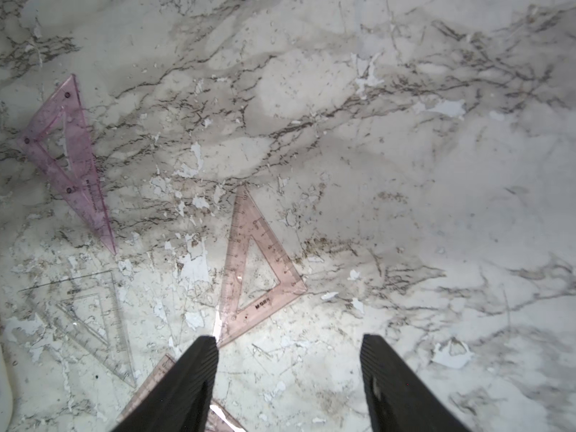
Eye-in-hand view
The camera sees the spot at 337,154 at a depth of 16.7cm.
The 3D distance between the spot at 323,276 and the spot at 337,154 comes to 8.0cm.
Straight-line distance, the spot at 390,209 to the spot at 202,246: 13.5cm.
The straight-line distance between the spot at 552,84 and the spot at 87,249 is 34.0cm.
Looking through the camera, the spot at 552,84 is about 15.5cm away.
